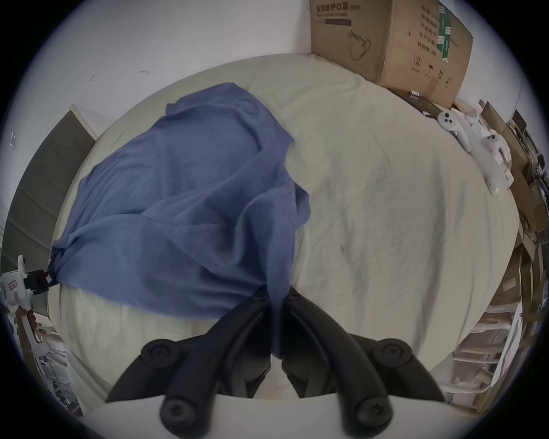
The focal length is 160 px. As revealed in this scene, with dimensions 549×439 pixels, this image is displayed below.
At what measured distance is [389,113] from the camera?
23.1 centimetres

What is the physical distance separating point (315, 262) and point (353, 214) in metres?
0.062

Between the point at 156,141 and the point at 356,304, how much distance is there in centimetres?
40.5

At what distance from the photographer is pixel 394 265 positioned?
12.3cm

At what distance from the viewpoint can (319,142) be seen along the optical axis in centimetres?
19.4

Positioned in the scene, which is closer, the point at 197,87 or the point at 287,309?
the point at 287,309

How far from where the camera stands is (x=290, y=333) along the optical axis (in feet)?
0.247

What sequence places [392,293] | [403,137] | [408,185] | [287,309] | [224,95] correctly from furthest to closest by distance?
[224,95] → [403,137] → [408,185] → [392,293] → [287,309]

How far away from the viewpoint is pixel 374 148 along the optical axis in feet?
0.609

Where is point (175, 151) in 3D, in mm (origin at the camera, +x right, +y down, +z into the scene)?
(-165, -115, 225)

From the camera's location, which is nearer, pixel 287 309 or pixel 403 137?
pixel 287 309

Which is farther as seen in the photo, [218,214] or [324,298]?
[218,214]

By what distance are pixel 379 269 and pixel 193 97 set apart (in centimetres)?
49.7

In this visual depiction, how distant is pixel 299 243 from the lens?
0.469 ft

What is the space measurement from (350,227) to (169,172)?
25.2cm

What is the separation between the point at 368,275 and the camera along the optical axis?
0.406ft

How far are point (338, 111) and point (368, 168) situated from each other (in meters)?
0.140

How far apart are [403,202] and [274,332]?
0.185 metres

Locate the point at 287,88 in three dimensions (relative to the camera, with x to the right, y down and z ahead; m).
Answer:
(0.030, -0.291, 0.282)

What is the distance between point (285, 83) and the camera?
0.297 meters

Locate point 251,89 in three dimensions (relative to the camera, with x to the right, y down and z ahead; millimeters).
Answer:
(-53, -300, 295)

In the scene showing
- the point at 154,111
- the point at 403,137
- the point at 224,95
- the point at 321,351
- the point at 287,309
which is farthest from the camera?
the point at 154,111

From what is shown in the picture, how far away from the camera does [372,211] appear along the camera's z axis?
14.9 centimetres
